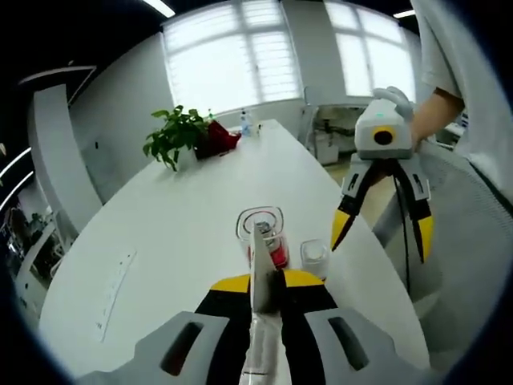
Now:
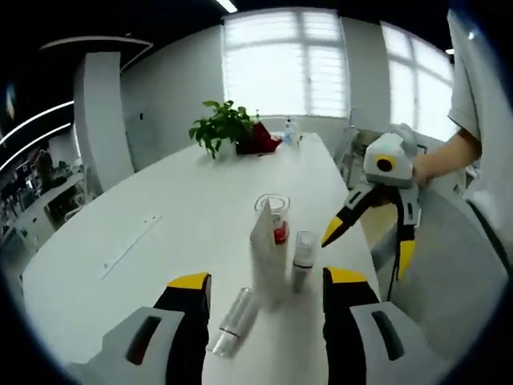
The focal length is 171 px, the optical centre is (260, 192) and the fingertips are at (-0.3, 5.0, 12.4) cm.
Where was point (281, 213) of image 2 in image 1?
[276, 232]
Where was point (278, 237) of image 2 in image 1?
[278, 261]
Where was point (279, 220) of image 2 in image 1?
[274, 241]
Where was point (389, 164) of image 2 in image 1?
[389, 135]
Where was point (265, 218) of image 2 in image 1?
[260, 247]
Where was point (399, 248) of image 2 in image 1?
[419, 228]
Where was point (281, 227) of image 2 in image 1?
[279, 247]
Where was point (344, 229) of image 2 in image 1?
[350, 223]
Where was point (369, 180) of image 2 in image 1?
[363, 158]
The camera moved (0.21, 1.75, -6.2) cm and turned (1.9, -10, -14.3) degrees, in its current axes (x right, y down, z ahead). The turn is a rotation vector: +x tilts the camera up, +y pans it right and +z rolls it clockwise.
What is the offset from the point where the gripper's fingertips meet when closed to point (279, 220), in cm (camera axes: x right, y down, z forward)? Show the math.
Same point in image 1: (274, 241)
Lens distortion: small
Corrected for the turn = (274, 241) rotated by (-1.9, 10, 14.3) degrees = (291, 254)
Disparity in y = 254 − 220 = 34 px
Pixels from centre = 254 − 192 = 62 px
Depth = (focal length × move down − pixels from centre × move ahead) ÷ disparity = (171 × 1.75 − 62 × (-6.2)) ÷ 34 = (299.25 − (-384.4)) ÷ 34 = 683.65 ÷ 34 = 20.1 cm
Right of the camera = (x − centre x) × depth ÷ focal length = (279 − 260) × 20.1 ÷ 171 = 2.2 cm
Down from the camera = (y − centre y) × depth ÷ focal length = (220 − 192) × 20.1 ÷ 171 = 3.3 cm
Offset = (right, down, depth) − fingertips = (2.2, 3.3, 20.1) − (-0.3, 5.0, 12.4) = (2.5, -1.7, 7.7) cm
Between the fingers? no
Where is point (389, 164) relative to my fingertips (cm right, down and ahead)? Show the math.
Same point in image 1: (389, 135)
Lens distortion: too large to triangulate
Depth by eye ≈ 17.1 cm
Right of the camera ≈ 16.7 cm
Down from the camera ≈ -3.7 cm
Offset = (right, down, depth) − fingertips = (16.7, -3.7, 17.1) − (-0.3, 5.0, 12.4) = (17.0, -8.7, 4.7) cm
Between the fingers? no
